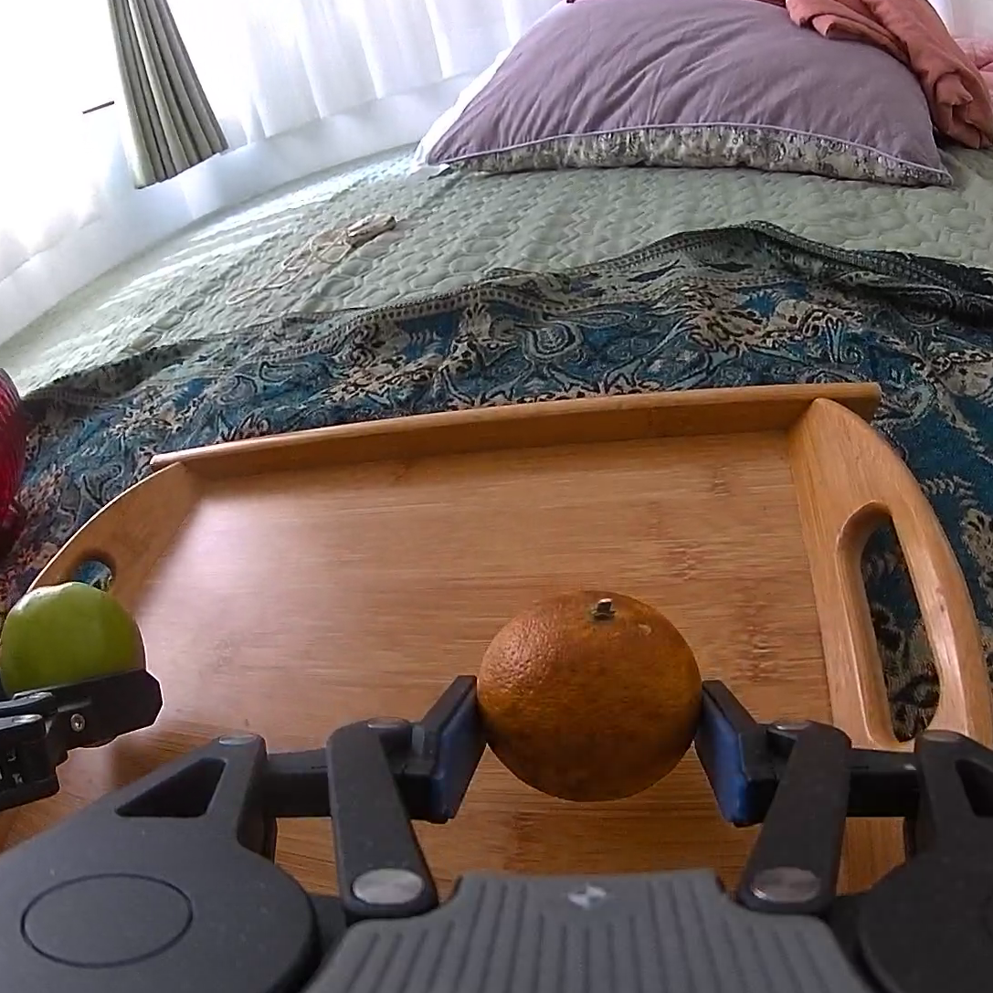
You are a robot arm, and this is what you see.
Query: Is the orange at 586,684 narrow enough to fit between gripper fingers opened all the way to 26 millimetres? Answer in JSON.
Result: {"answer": false}
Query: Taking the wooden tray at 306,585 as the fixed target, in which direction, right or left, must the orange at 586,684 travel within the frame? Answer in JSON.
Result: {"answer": "left"}
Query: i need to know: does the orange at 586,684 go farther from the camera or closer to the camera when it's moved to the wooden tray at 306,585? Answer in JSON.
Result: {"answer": "farther"}
